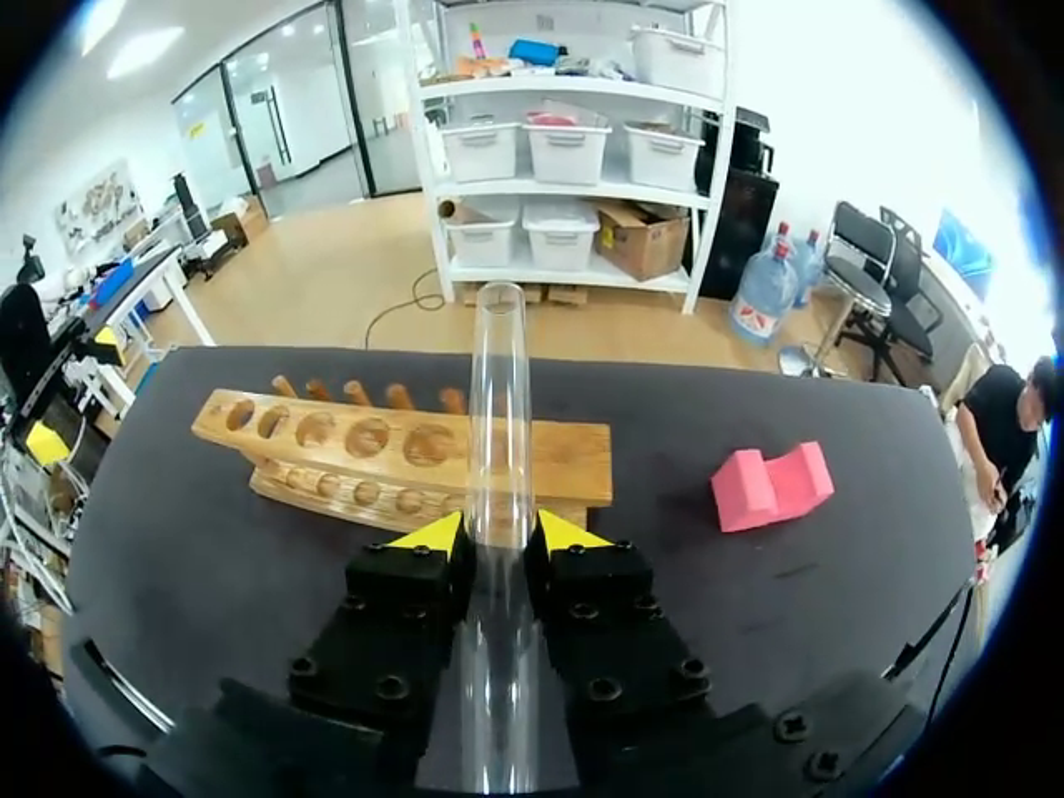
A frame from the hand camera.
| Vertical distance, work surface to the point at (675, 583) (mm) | 0 |
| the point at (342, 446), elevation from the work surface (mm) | 84 |
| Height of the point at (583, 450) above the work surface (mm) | 85 |
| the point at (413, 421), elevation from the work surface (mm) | 84 |
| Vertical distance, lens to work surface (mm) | 208 |
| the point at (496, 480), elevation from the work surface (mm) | 110 |
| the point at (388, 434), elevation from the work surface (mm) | 83 |
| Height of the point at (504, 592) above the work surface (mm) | 102 |
